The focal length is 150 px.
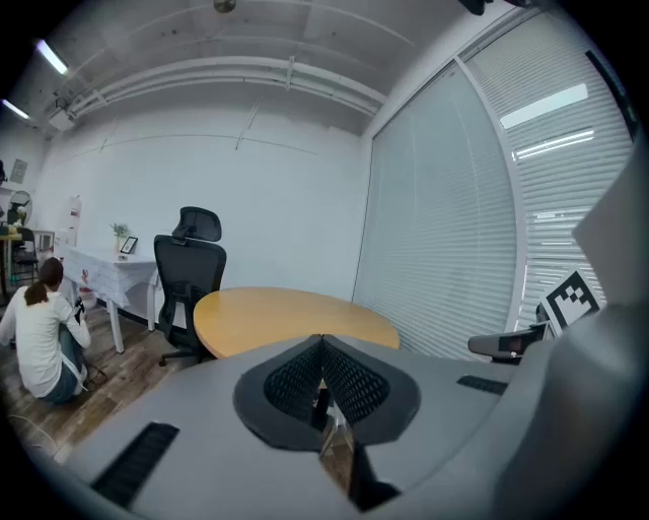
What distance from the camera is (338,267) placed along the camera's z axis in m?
1.367

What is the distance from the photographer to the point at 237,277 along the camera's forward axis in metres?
1.196

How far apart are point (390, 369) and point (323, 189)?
1.509 metres

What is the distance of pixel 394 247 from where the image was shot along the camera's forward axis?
2.893 ft

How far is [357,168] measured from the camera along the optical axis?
4.827 ft

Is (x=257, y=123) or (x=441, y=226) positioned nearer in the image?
(x=441, y=226)

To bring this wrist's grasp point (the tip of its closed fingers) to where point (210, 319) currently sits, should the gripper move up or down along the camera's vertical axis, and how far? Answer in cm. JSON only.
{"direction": "down", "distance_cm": 14.8}

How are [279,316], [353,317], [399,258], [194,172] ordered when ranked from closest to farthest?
[279,316] → [353,317] → [399,258] → [194,172]

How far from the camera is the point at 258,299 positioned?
0.734m

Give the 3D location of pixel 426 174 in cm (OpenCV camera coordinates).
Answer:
(56.2, -46.8, 68.1)

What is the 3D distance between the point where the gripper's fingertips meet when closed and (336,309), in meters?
0.702

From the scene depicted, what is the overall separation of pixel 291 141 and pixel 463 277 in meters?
1.775

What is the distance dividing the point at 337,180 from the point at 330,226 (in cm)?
49.9

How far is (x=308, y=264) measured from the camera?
133.1cm

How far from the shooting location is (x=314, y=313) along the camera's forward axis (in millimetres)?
679

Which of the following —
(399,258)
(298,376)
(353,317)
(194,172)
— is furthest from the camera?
(194,172)

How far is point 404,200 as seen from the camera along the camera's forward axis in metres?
0.843

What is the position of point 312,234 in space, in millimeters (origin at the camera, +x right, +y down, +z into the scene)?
(-96, -228, 1344)

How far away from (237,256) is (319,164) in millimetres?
1174

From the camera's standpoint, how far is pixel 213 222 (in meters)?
0.728

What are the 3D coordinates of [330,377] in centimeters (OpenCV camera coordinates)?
(0.4, 8.0, 9.0)

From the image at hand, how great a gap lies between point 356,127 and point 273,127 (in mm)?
987

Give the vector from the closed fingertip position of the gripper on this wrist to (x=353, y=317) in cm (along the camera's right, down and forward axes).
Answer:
(13.3, 22.0, 58.2)

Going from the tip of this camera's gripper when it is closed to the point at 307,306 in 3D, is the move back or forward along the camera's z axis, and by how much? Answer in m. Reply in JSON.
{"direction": "forward", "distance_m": 0.654}

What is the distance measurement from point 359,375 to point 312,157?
67.09 inches

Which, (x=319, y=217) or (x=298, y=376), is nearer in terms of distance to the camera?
(x=298, y=376)

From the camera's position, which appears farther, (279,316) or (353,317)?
(353,317)
